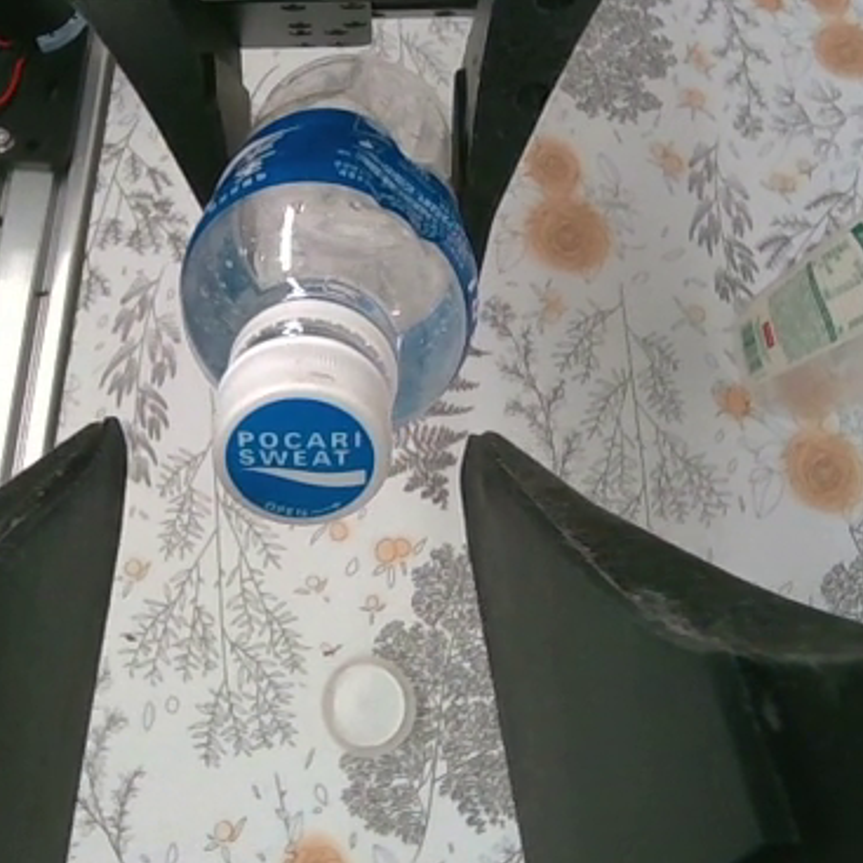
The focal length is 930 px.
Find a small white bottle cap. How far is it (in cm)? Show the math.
Pixel: (370, 694)
Edge pixels: (369, 657), (369, 756)
Apparent size = 756 - 657 = 99 px
Actual size: about 4.1 cm
Distance from the camera = focal length * actual size / apparent size = 930 * 4.1 / 99 = 38.5 cm
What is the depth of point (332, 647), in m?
0.418
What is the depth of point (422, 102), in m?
0.258
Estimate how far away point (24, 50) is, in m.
0.505
